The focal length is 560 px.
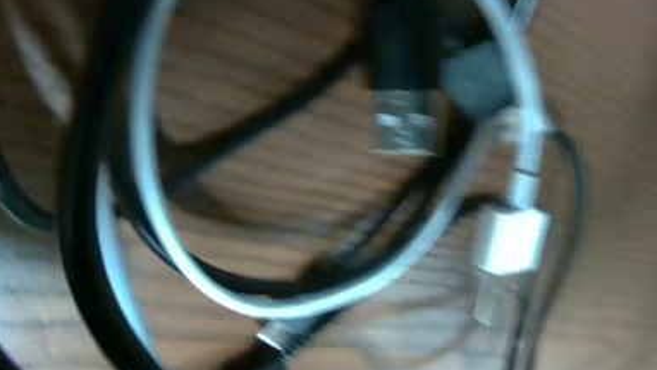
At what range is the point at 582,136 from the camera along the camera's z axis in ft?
0.596

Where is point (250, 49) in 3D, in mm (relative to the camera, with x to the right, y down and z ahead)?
(-14, -25, 103)

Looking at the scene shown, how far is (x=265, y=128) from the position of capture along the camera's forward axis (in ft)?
0.375

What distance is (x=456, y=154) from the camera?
0.495 feet

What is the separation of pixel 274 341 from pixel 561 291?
0.146 m

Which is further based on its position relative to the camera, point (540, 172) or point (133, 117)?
point (540, 172)

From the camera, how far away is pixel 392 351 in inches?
7.49

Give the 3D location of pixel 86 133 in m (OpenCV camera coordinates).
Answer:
(-0.040, -0.008, 0.091)

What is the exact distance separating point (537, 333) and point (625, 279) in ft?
0.194

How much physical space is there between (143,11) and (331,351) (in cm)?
11.8

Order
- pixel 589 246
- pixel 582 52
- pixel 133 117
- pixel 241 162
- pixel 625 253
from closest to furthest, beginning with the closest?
pixel 133 117, pixel 241 162, pixel 582 52, pixel 589 246, pixel 625 253

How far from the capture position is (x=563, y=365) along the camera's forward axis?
292 mm

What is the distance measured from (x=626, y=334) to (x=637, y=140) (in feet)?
0.551

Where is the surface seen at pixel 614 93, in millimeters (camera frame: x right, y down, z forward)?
(89, -28, 179)

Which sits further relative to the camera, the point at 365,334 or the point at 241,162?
the point at 365,334

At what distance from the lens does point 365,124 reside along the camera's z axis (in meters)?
0.129

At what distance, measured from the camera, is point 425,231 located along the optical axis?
6.23 inches

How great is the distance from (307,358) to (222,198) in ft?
0.230

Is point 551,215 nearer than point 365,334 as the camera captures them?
No

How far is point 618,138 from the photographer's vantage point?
19.4 cm

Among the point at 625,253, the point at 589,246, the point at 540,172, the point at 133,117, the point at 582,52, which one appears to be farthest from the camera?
the point at 625,253

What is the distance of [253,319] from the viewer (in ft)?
0.467

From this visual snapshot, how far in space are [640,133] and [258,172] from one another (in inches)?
5.90
